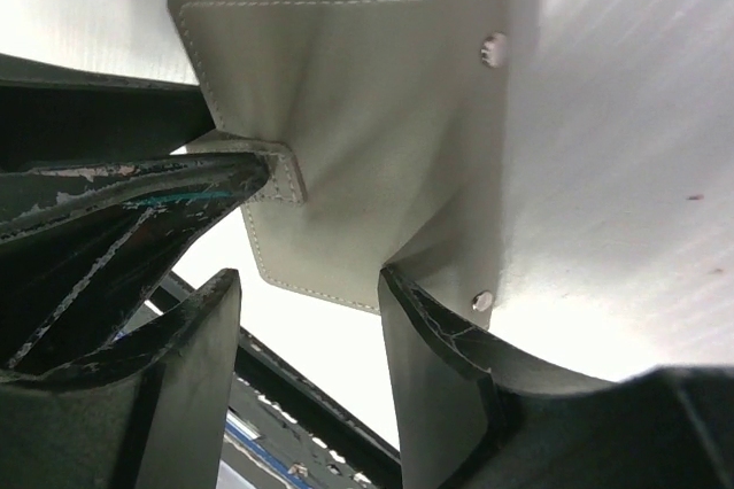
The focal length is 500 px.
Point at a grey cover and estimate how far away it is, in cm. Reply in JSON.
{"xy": [335, 49], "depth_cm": 11.2}
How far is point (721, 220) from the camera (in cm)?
10.9
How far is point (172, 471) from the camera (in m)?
0.08
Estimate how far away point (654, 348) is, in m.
0.14
